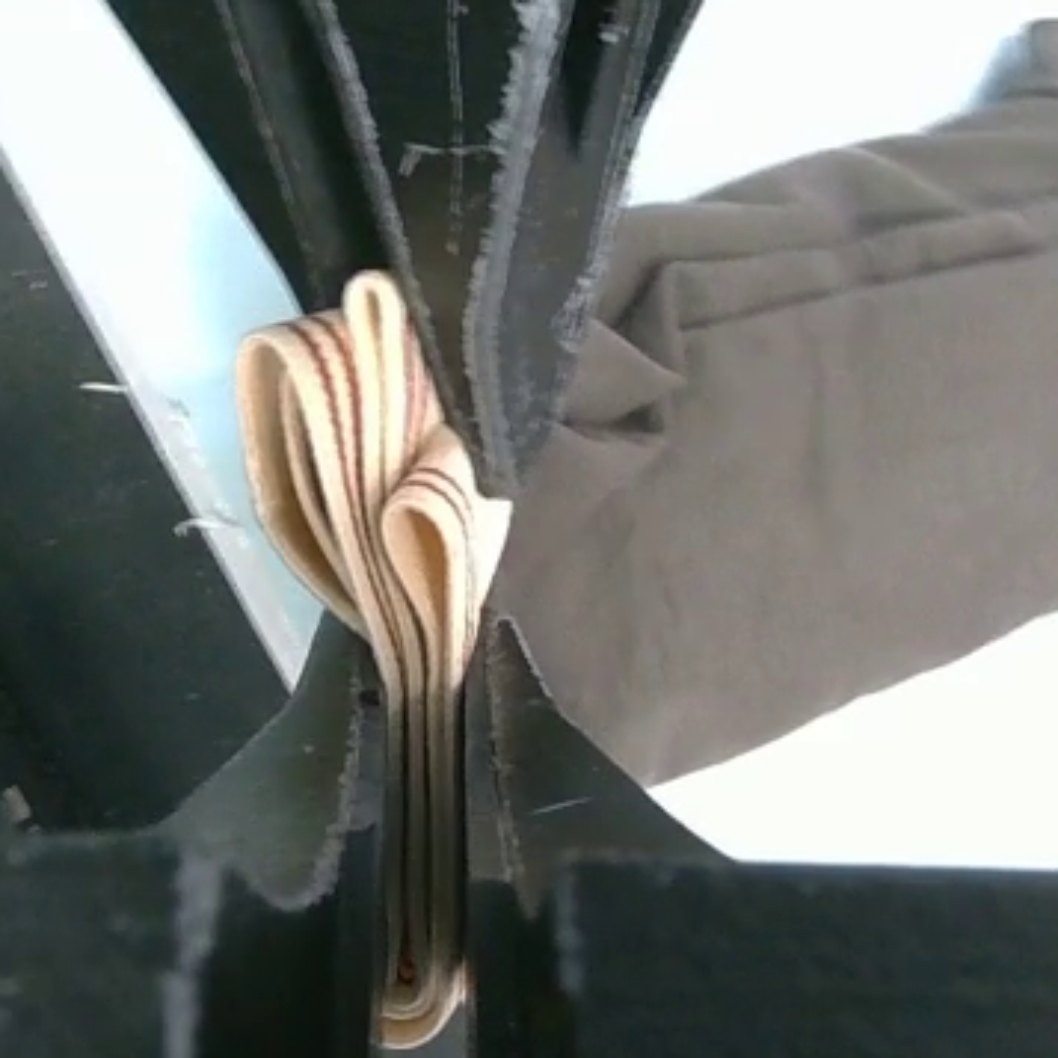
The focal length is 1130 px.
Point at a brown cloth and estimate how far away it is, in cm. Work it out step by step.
Pixel: (917, 392)
Endpoints: (834, 151), (1033, 617)
Apparent size = sqrt((1033 - 834)^2 + (617 - 151)^2) = 507 px
Actual size: about 11.0 cm
Depth = focal length * actual size / apparent size = 1130 * 11.0 / 507 = 24.5 cm
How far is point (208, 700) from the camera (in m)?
0.171
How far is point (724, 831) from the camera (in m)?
0.207
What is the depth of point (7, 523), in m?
0.162
